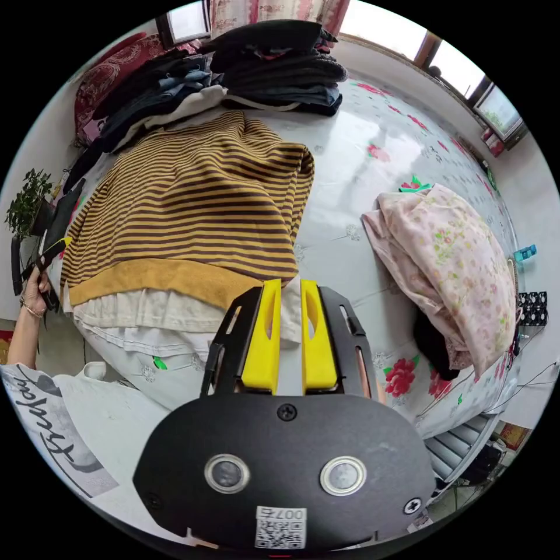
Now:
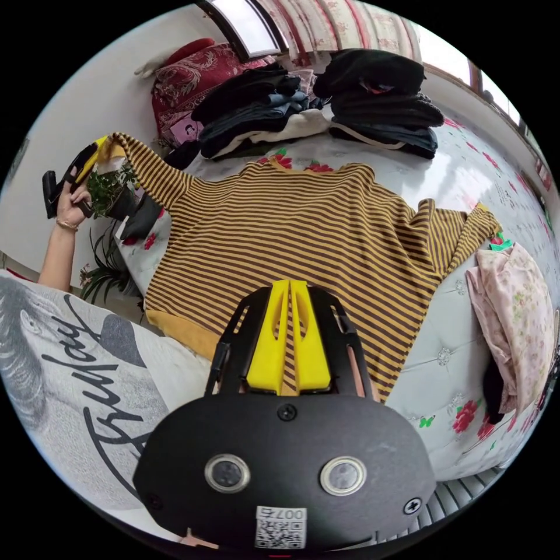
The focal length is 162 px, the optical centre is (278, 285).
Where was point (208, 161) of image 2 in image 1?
[110, 155]
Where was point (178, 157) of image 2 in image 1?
[88, 156]
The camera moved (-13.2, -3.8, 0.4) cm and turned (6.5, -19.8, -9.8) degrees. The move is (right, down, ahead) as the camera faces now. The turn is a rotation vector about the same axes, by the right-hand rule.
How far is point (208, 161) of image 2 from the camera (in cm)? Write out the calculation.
Same point in image 1: (110, 155)
Lens distortion: too large to triangulate
Depth ≈ 56.3 cm
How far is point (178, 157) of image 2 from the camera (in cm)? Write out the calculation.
Same point in image 1: (88, 156)
Lens distortion: too large to triangulate
Depth ≈ 62.8 cm
